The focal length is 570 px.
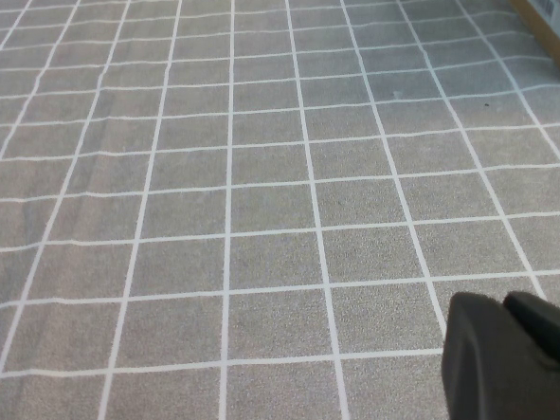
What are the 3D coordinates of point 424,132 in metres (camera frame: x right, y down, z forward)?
(0.092, -0.049, 0.366)

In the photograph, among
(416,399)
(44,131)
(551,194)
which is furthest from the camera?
(44,131)

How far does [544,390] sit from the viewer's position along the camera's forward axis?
7.5 cm

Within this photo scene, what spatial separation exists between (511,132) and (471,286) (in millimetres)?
134

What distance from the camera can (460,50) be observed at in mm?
442

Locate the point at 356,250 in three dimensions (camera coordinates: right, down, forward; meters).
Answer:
(0.039, 0.021, 0.293)

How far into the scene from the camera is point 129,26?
0.500 metres

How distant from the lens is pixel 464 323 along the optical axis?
0.321 feet

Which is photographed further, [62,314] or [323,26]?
[323,26]

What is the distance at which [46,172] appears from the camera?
354mm

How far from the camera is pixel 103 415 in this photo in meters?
0.232

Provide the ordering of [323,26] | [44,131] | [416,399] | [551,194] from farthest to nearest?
[323,26], [44,131], [551,194], [416,399]

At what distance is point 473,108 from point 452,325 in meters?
0.306

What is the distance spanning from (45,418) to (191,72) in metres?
0.280

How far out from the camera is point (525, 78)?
0.406 meters

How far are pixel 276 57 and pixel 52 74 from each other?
0.172 metres

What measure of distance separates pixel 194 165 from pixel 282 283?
111 millimetres

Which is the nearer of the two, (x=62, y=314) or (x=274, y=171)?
(x=62, y=314)

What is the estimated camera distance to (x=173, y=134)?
37.9cm

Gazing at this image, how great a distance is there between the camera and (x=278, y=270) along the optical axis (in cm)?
28.6

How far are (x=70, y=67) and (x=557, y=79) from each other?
0.357 metres

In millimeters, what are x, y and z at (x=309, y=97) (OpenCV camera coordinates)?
(21, -79, 404)

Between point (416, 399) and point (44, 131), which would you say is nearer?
point (416, 399)
